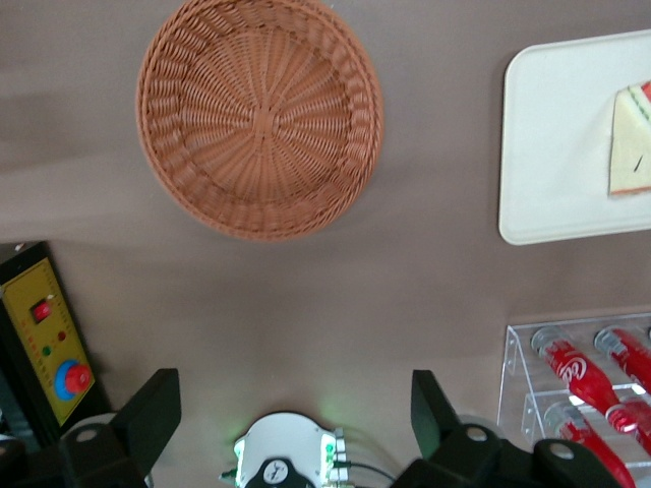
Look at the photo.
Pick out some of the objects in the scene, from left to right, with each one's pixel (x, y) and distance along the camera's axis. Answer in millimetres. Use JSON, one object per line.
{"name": "black yellow control box", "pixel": [49, 383], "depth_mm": 553}
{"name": "brown wicker basket", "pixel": [261, 119], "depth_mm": 505}
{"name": "clear plastic bin", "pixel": [529, 385], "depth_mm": 641}
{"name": "white rectangular tray", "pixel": [558, 102], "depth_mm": 515}
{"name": "red soda bottle", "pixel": [566, 421], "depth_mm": 578}
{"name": "red soda bottle", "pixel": [581, 376], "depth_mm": 543}
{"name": "red soda bottle", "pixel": [619, 345], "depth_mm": 612}

